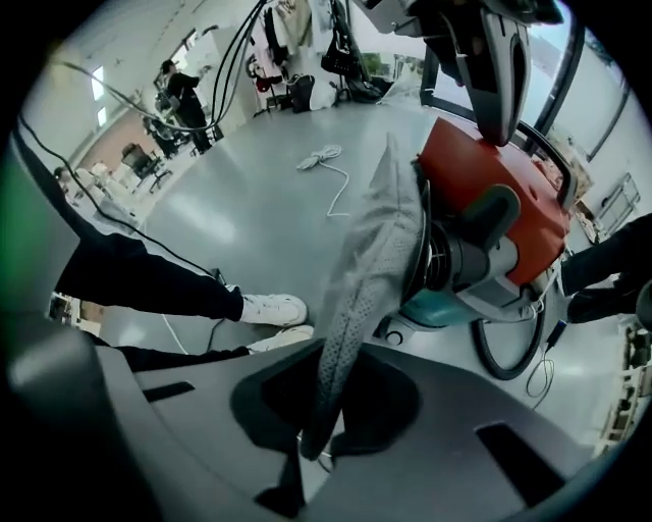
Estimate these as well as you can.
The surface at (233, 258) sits 0.581 metres from the camera.
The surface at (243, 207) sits 0.700 metres from the camera.
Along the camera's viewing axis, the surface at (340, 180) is 0.690 metres out.
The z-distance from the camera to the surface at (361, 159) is 0.756 metres.
